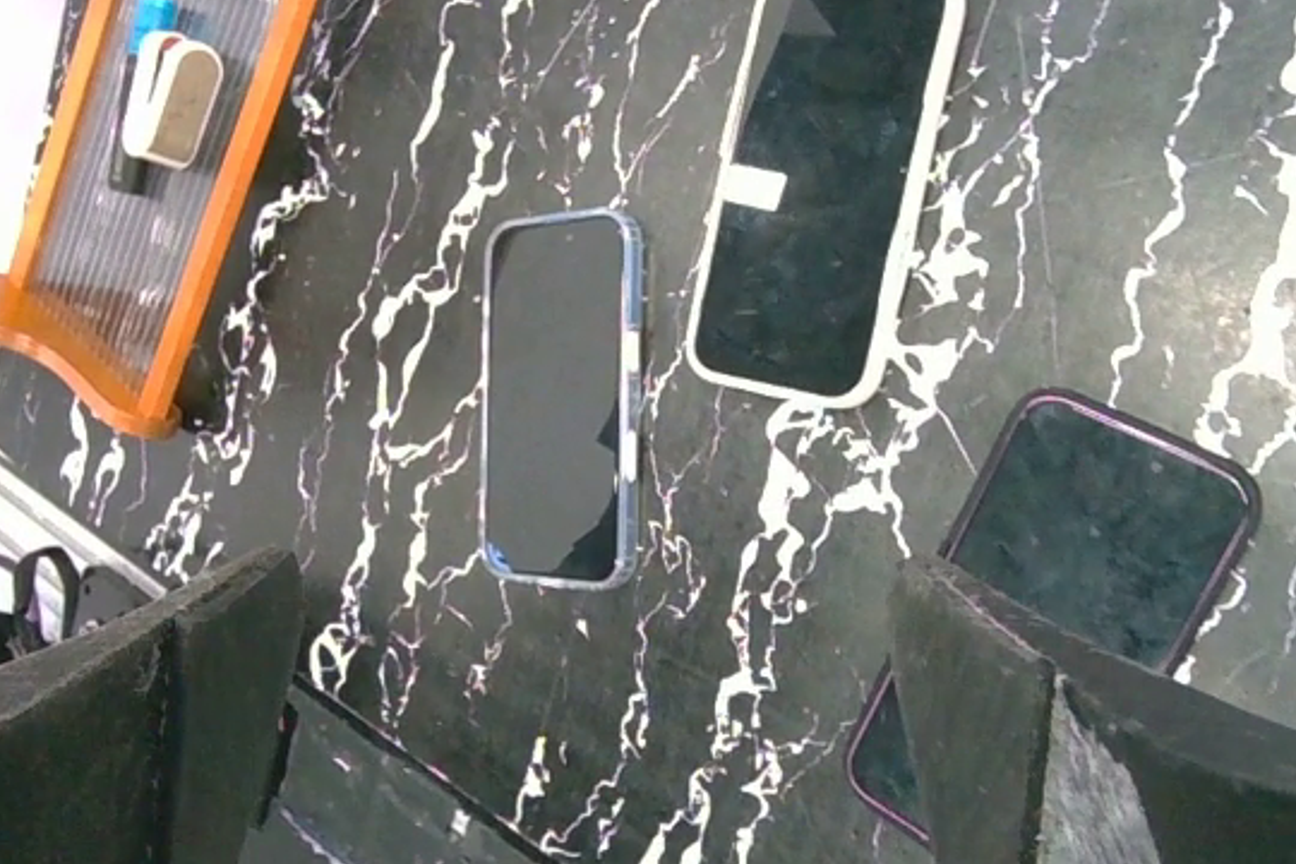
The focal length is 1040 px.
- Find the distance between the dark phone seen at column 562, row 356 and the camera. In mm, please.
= 422
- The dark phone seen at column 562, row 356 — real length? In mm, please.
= 150
